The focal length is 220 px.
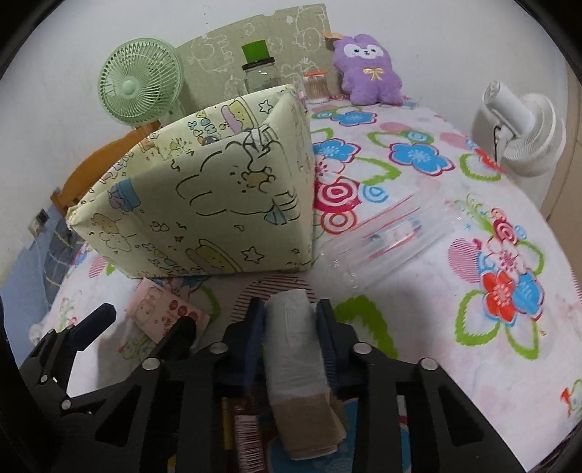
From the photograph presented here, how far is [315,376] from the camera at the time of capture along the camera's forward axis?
0.295ft

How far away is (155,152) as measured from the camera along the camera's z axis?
0.223 meters

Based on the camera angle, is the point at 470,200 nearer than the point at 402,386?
No

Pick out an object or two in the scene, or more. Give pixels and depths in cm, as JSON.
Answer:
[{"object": "fabric bin", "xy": [204, 204], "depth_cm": 10.7}]

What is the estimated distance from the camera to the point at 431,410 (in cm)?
4.2

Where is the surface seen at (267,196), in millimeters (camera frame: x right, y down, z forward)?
(-10, -25, 102)

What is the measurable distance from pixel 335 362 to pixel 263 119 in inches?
8.53

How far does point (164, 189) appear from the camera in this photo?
0.099 meters

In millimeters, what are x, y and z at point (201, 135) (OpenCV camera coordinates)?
(-97, -127, 212)

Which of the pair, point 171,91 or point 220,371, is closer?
point 220,371

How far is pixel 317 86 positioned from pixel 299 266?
0.471 metres

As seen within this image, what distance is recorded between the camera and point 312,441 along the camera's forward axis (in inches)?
2.83

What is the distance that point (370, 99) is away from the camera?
36.3 cm

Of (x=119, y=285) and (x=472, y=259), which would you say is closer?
(x=472, y=259)

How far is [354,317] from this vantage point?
4.79 inches

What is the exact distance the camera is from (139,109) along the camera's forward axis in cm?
32.1

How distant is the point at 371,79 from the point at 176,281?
0.482 metres

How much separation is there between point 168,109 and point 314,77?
0.328 meters
